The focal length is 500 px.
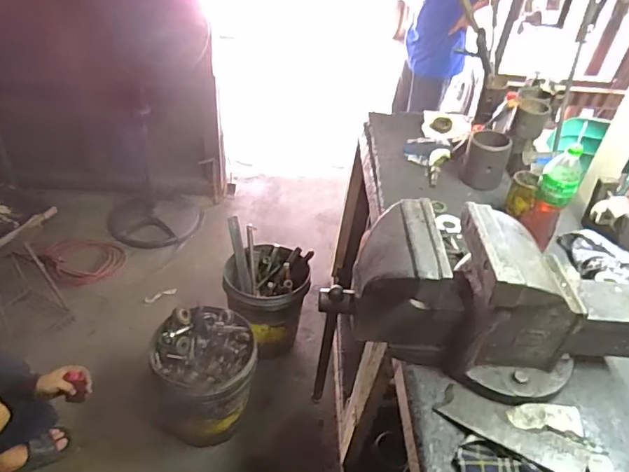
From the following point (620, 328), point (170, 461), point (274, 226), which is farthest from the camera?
point (274, 226)

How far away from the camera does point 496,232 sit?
2.659 feet

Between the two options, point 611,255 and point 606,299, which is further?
point 611,255

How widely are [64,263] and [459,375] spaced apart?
1.779 m

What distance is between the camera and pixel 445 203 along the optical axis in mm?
1342

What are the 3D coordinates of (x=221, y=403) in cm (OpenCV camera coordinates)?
(-27.5, 49.7, 148.1)

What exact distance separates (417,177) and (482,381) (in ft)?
2.328

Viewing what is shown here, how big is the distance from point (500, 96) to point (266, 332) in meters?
1.102

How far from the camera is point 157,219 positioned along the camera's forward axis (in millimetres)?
2394

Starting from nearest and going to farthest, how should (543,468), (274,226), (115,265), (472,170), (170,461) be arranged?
(543,468) → (472,170) → (170,461) → (115,265) → (274,226)

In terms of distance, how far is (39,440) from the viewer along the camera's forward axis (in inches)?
60.00

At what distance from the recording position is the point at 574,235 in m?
1.207

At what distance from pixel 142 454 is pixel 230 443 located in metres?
0.297

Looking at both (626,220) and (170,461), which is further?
(170,461)

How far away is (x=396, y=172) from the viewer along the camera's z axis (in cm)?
147.3

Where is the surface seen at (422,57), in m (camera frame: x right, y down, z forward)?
(0.515, -0.858, 2.396)

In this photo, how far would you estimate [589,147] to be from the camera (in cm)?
160.3

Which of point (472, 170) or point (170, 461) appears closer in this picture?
point (472, 170)

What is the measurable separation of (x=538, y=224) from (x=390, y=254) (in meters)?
0.563

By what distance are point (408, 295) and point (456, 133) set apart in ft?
3.301

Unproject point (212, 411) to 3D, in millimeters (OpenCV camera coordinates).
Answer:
(-300, 517, 1471)

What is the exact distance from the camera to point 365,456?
1.460 metres

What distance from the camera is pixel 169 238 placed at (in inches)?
92.67
